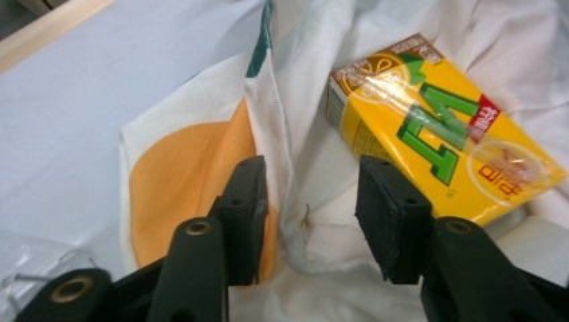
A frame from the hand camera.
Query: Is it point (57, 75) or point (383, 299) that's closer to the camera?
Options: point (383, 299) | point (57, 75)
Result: point (383, 299)
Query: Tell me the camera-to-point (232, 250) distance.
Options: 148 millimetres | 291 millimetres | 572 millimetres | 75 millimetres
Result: 75 millimetres
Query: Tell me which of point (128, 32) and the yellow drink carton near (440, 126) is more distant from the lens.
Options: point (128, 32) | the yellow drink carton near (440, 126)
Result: point (128, 32)
